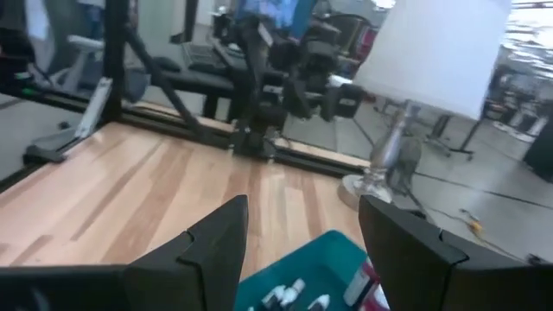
Q: Pick the nearer of point [413, 282] and point [22, 206].
A) point [22, 206]
B) point [413, 282]
A: B)
Q: Depth of point [72, 225] from the viewer?
A) 26.1 in
B) 70.9 in
C) 43.0 in
D) 15.8 in
A: D)
Q: Is point [200, 92] in excess of 81 in from the lens?
A) Yes
B) No
A: B)
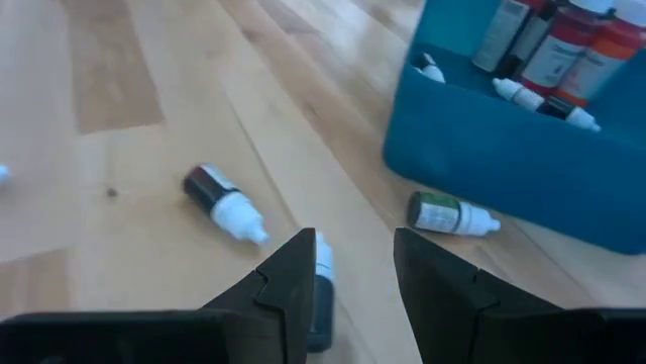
Q: Pick the nearer of point [426, 287] and point [147, 272].
A) point [147, 272]
B) point [426, 287]
A: B)
Q: Depth of point [566, 93] from the viewer?
A) 33.5 in
B) 23.3 in
C) 16.2 in
D) 11.3 in
A: D)
Q: Is point [478, 204] in excess of 11 in from the lens?
A) No
B) Yes
A: A)
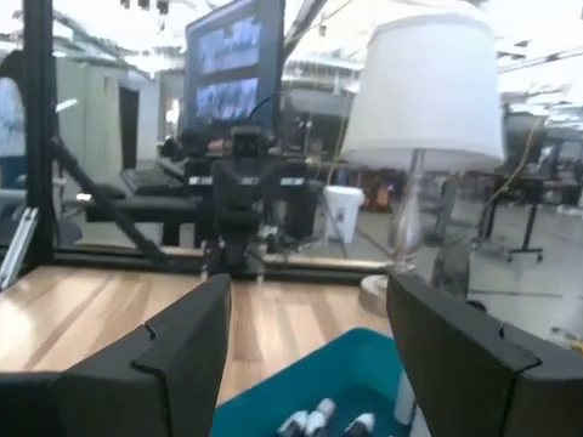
Q: Pick the nearer of point [570, 46] and point [150, 363].
A) point [570, 46]
B) point [150, 363]
A: B)
Q: Depth of point [575, 134] from the viewer?
A) 359.6 in
B) 199.8 in
C) 111.0 in
D) 61.7 in
A: B)
Q: Is point [321, 92] in excess of 380 in from the lens?
A) No
B) Yes
A: A)
